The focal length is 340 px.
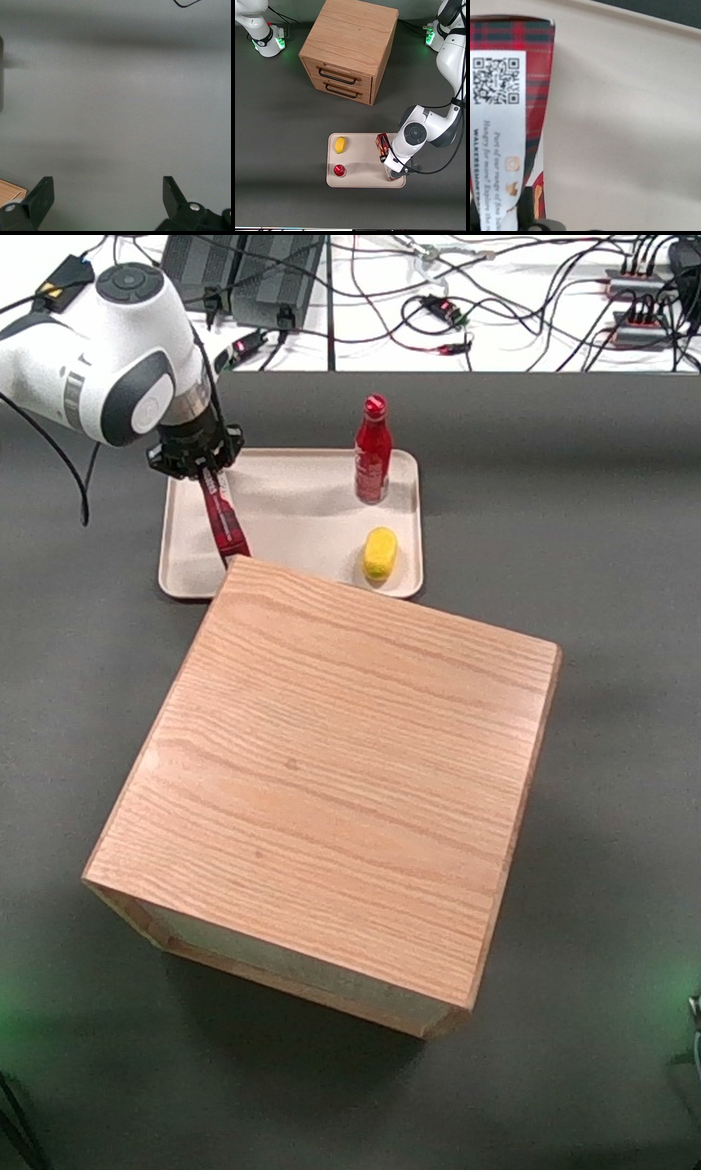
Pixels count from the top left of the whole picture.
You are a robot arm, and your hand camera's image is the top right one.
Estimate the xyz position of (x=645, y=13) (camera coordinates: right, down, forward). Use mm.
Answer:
(41, -70, 241)

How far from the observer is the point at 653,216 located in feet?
0.861

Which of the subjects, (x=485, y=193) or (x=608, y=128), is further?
(x=608, y=128)

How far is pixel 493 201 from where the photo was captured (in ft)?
0.379

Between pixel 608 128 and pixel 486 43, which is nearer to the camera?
pixel 486 43

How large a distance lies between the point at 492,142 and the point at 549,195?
5.23 inches

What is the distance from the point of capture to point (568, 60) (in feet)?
0.751

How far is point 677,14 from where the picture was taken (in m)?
0.247

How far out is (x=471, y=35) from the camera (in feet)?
0.344

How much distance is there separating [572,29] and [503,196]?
14.1 centimetres

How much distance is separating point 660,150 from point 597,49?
0.279 feet

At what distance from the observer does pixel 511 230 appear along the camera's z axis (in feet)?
0.390

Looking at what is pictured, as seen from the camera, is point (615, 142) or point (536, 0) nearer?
point (536, 0)

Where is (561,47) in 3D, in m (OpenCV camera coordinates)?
(-0.016, -0.045, 0.226)

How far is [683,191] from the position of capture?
0.266m

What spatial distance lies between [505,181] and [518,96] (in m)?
0.029

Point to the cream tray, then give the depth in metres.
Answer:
(638,104), 0.247 metres

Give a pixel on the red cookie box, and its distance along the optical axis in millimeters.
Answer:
(496, 82), 109 millimeters

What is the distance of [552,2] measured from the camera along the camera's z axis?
0.219 m
